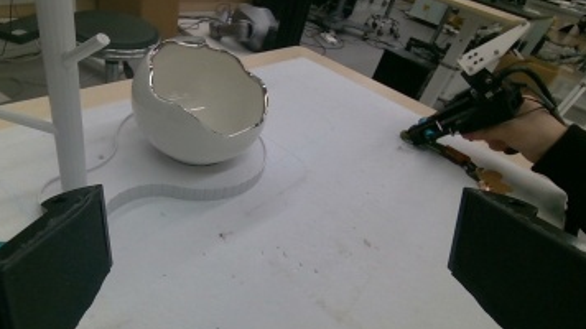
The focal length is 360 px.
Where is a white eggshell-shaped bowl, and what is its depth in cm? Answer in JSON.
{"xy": [198, 96], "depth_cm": 40.0}
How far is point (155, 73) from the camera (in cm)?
34.8
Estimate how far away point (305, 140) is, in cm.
48.9
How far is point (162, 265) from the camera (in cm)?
28.7
